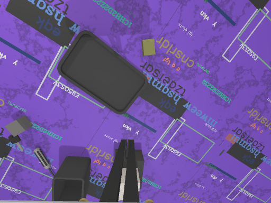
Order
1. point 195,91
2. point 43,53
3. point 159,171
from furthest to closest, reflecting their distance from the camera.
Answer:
point 159,171 → point 195,91 → point 43,53

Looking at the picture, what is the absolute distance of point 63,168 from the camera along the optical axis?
0.33 m

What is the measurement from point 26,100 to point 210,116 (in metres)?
0.46

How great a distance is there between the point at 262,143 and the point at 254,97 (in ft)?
0.50

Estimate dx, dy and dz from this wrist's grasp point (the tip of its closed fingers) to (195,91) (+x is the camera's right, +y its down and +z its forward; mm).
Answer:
(161, -70, 199)

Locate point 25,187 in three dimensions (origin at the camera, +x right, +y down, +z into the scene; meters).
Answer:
(-0.296, 0.232, 0.382)

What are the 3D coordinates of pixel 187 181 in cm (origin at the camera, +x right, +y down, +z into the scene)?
(15.6, 24.3, 43.1)

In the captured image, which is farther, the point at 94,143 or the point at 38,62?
the point at 94,143

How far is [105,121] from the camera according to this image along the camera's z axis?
14.09 inches

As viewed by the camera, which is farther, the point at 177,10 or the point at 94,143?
the point at 94,143

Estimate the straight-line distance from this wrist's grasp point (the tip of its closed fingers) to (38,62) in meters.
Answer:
0.28

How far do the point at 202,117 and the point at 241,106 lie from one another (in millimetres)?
112

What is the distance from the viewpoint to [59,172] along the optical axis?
0.31 m

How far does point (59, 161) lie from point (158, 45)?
38.0cm

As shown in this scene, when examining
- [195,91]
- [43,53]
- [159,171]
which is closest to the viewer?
[43,53]

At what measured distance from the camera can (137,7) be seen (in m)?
0.30

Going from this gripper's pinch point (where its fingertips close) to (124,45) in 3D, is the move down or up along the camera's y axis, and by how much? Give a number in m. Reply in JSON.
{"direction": "up", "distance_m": 0.170}

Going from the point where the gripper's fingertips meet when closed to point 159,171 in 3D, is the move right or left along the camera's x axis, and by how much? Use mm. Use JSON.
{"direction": "right", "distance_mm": 77}

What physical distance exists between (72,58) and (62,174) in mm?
253

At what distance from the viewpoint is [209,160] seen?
42.0 centimetres

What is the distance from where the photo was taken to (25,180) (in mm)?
376

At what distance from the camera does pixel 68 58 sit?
1.016ft

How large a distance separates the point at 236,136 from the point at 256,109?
9.1 centimetres

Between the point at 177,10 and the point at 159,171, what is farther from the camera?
the point at 159,171

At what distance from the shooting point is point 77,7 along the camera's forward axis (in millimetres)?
291

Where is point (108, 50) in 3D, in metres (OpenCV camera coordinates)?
(-0.060, -0.113, 0.314)

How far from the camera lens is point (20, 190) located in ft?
1.25
